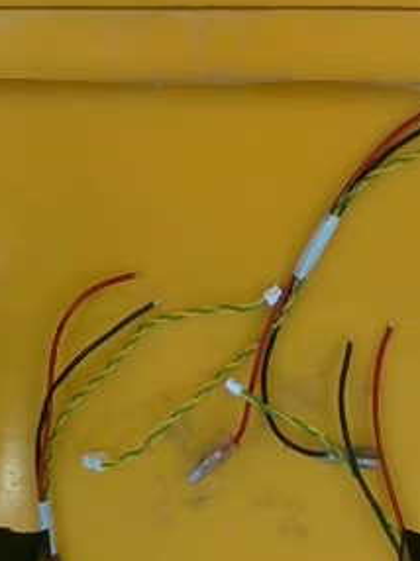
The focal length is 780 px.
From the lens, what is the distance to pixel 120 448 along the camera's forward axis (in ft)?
0.923

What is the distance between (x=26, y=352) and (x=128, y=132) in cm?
8.5

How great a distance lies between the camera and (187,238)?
0.248 m

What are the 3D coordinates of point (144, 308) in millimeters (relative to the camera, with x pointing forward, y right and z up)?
(259, -21, -9)

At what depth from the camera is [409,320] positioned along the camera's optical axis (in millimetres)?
254

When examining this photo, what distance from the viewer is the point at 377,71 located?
161 millimetres

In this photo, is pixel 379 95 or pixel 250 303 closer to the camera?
pixel 379 95

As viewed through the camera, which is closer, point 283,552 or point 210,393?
point 210,393

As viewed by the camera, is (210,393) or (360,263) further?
(210,393)

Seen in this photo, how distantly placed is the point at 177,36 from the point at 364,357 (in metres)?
0.139

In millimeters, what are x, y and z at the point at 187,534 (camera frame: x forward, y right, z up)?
(294, -8, -91)

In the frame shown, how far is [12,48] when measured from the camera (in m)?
0.165

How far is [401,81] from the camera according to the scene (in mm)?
163

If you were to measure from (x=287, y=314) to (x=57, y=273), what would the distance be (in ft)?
0.250

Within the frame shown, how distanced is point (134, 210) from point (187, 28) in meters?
0.093

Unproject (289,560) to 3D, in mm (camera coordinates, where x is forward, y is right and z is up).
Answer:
(296, 29, -100)

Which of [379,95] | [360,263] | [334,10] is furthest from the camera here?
[360,263]

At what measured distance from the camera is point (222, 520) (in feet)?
0.953

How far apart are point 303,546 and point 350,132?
153 mm

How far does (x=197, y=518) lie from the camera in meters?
0.291

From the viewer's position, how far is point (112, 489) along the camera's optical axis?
0.946 ft

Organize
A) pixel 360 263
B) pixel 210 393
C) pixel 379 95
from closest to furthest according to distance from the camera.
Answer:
pixel 379 95
pixel 360 263
pixel 210 393

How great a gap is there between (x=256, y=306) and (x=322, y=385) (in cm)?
3.6
